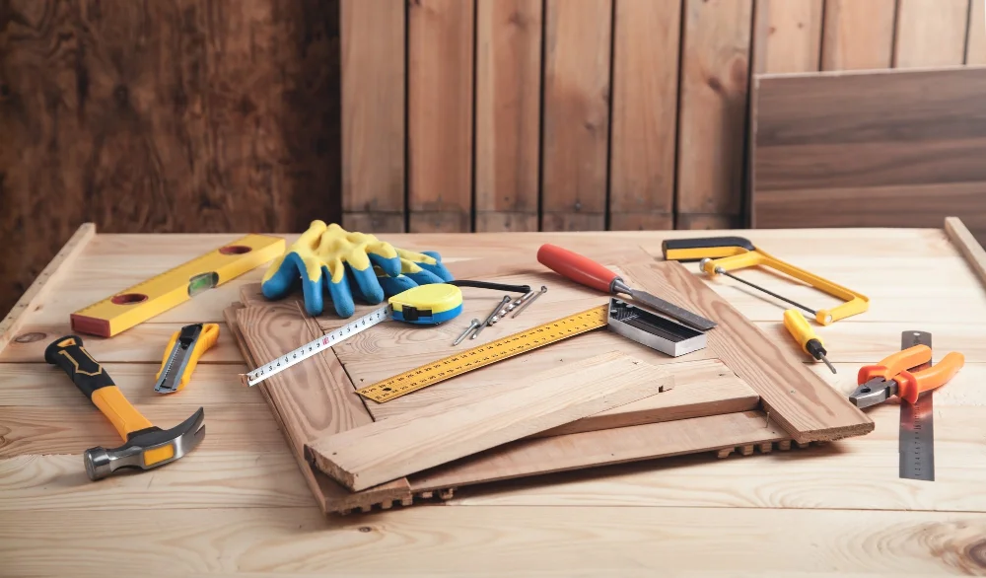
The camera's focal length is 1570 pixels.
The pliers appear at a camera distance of 1.77m.
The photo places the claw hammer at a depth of 1.70m.
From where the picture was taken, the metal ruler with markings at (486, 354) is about 1.83m away.
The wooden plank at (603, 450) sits 1.63m from the camera.
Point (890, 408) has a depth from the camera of 1.76m.
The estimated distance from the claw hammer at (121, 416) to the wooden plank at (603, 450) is 0.52m.
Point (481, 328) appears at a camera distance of 1.92m.
